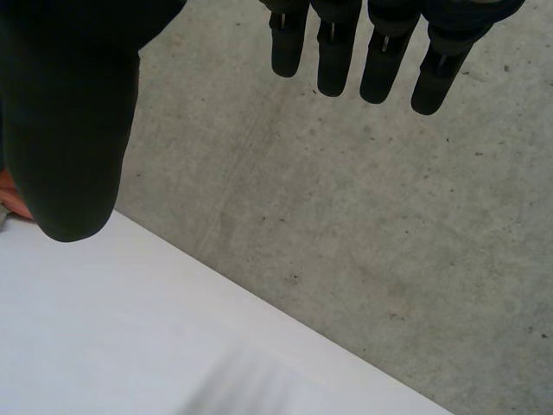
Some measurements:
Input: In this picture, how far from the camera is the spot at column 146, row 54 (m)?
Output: The spot at column 146, row 54 sits 0.76 m from the camera.
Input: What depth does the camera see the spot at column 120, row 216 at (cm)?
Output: The range from the camera to the spot at column 120, row 216 is 77 cm.
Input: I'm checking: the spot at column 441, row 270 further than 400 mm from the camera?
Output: yes
